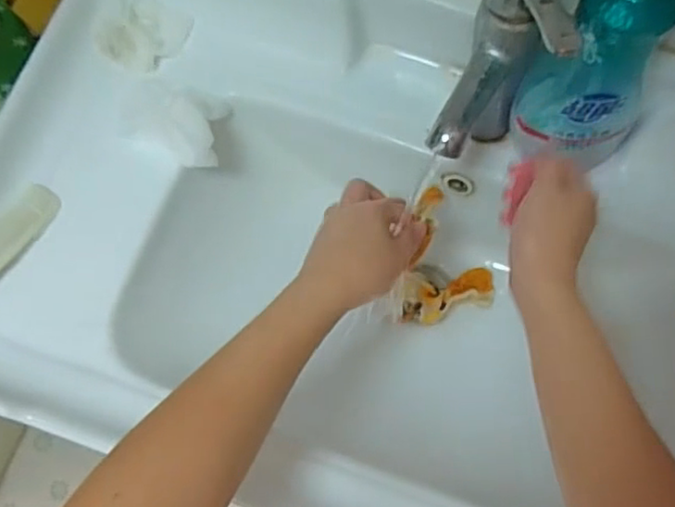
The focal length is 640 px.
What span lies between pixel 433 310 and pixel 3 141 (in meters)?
0.440

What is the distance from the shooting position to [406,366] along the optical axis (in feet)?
2.302

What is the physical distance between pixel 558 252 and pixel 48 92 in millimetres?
487

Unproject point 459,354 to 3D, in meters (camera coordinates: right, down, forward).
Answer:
(0.139, 0.114, 0.701)

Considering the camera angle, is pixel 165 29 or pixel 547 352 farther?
pixel 165 29

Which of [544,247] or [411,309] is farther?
[411,309]

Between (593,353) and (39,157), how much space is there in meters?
0.513

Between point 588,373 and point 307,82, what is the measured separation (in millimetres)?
403

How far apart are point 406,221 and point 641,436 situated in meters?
0.226

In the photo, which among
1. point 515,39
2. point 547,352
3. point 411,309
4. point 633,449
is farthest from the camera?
point 411,309

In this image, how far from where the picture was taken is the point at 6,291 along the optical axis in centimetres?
59.6

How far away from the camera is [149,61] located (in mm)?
652

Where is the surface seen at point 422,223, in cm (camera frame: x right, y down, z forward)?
(7.0, -2.2, 51.1)

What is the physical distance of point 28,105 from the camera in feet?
2.039

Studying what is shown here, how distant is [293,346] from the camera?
402mm

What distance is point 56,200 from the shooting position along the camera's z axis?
62.3 centimetres

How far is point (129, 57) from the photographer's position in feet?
2.132

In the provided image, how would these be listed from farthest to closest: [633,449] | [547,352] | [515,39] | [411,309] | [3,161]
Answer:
[411,309], [3,161], [515,39], [547,352], [633,449]

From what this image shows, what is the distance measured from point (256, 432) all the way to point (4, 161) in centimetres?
38.2

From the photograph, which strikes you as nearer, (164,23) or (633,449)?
(633,449)

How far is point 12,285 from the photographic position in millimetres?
600

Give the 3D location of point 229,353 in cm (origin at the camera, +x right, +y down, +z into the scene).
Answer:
(-6.4, 6.2, 39.0)

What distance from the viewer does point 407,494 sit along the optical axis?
528 millimetres
